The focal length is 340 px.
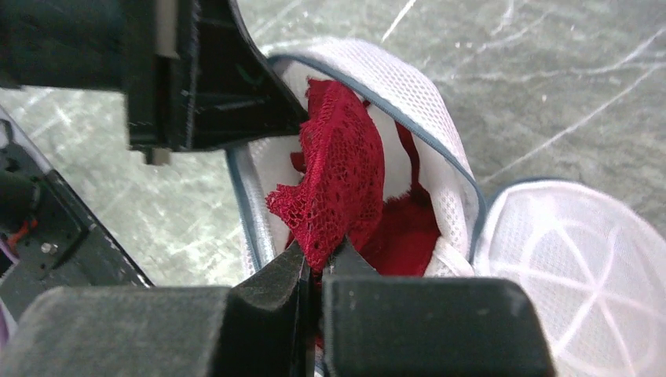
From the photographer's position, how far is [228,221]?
1.082 feet

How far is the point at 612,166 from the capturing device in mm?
259

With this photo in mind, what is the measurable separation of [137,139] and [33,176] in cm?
38.3

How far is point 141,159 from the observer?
1.251 ft

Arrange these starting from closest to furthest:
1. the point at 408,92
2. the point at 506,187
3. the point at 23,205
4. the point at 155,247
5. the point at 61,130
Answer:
1. the point at 408,92
2. the point at 506,187
3. the point at 155,247
4. the point at 23,205
5. the point at 61,130

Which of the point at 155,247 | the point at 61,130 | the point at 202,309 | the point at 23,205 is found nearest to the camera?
the point at 202,309

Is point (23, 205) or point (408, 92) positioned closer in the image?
point (408, 92)

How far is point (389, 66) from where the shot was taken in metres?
0.18

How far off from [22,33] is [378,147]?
0.13m

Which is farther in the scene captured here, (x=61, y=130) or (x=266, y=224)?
(x=61, y=130)

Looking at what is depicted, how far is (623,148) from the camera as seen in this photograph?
261 mm

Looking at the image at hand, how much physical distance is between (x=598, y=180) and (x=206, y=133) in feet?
0.92

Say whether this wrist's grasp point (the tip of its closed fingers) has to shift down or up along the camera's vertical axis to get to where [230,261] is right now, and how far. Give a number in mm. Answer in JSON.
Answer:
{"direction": "down", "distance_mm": 51}

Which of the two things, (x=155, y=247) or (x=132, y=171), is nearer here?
(x=155, y=247)

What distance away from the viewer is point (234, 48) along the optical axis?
6.14 inches

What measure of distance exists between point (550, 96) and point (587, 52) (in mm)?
52

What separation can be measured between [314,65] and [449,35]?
0.21 metres

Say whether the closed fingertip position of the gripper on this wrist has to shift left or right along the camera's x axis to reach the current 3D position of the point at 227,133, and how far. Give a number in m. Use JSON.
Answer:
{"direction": "left", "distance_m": 0.053}

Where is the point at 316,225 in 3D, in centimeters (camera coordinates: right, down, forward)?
(-0.7, 1.2, 10.3)

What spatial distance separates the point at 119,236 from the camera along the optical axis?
357mm

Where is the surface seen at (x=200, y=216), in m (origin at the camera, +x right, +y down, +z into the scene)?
(-0.138, 0.029, 0.339)

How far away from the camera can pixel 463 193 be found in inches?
7.28

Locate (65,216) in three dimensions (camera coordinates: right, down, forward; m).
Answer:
(-0.302, 0.032, 0.372)

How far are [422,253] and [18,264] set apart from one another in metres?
0.45

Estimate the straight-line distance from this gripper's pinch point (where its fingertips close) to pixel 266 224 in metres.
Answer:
0.04

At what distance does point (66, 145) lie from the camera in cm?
42.0

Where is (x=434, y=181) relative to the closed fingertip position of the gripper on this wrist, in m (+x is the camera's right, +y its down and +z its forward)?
(0.057, -0.022, 0.033)
